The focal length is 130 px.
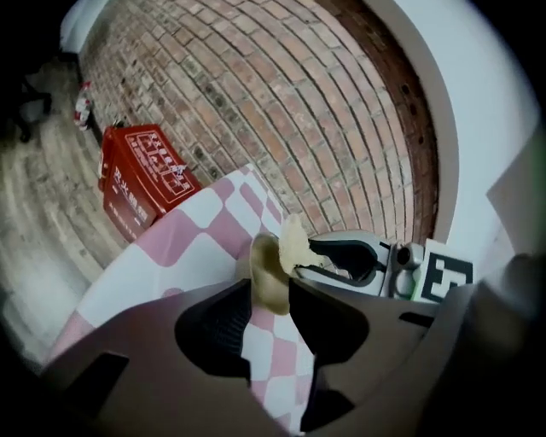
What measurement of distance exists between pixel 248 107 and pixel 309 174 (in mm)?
295

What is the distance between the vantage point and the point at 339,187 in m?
0.436

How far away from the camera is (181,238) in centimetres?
12.2

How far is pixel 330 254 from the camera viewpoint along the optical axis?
0.575 feet

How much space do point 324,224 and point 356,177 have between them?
0.225m

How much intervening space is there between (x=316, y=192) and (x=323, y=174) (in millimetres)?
70

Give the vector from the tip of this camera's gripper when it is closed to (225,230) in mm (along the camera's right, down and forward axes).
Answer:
(-81, -35, 79)

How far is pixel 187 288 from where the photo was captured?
104 millimetres

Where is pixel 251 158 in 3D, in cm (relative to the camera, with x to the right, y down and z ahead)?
(-7.7, -20.3, 41.3)

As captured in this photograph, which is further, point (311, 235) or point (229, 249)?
point (311, 235)

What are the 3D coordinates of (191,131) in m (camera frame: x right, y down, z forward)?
(-0.298, -0.313, 0.371)

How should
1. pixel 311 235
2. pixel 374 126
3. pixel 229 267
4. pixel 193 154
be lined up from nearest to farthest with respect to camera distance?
pixel 229 267
pixel 374 126
pixel 193 154
pixel 311 235

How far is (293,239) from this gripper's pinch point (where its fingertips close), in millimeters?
48

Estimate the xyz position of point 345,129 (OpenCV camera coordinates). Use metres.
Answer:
(0.229, -0.283, 0.333)

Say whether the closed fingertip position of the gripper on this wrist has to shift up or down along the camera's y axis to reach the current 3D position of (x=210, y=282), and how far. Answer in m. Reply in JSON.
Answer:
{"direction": "down", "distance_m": 0.019}

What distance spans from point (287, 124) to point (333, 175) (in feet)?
0.751

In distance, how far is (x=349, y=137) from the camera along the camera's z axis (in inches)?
13.57

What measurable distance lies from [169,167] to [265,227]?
0.397 m

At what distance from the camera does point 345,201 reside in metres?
0.461

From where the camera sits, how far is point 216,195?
202 millimetres

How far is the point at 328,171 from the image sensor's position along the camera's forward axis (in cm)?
41.1

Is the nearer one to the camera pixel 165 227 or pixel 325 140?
pixel 165 227

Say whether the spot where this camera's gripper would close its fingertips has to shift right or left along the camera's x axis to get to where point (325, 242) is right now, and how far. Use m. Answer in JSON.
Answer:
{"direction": "right", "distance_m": 0.059}

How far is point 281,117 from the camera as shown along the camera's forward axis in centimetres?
33.7

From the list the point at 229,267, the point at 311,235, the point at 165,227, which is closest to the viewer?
the point at 165,227

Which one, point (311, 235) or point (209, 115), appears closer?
point (209, 115)

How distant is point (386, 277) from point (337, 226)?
1.452 feet
